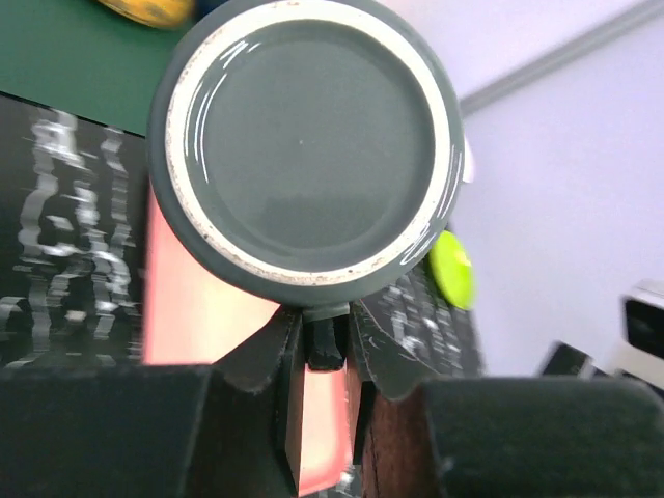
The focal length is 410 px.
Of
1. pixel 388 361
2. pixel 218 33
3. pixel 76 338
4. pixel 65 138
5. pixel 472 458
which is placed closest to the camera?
pixel 472 458

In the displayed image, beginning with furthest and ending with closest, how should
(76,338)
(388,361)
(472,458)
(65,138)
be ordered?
(65,138), (76,338), (388,361), (472,458)

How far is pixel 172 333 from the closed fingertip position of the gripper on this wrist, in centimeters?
21.9

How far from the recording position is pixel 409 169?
11.4 cm

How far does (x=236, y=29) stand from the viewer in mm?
106

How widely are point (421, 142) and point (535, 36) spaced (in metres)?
0.817

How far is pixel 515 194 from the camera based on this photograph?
828 millimetres

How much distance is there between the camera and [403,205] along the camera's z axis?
11.4 centimetres

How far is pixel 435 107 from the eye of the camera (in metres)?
0.112

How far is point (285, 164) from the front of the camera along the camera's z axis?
0.113 metres

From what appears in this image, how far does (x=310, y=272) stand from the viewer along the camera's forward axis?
0.111m

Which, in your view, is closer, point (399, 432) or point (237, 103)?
point (399, 432)

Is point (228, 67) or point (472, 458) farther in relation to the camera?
point (228, 67)

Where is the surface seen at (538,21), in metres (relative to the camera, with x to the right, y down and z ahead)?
(0.366, -0.412, 0.711)

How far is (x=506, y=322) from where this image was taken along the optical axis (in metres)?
0.808

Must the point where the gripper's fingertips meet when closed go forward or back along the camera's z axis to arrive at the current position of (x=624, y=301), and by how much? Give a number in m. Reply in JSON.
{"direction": "forward", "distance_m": 0.105}

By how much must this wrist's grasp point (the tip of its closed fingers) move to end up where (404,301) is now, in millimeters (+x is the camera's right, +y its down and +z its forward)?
(109, 54, 464)

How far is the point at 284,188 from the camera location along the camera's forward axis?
0.114m

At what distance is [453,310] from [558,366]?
1.551 feet

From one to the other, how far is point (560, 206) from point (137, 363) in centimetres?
76.9

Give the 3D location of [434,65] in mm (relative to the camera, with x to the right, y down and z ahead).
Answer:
(28, -53, 113)

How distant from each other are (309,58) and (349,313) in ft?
0.242

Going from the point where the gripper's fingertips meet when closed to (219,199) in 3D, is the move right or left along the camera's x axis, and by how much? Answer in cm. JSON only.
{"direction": "left", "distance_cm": 3.0}

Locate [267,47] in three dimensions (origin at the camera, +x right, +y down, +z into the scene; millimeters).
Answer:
(-18, -56, 109)

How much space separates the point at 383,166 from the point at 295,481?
92 millimetres

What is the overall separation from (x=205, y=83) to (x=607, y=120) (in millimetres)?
851

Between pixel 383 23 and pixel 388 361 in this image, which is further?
pixel 383 23
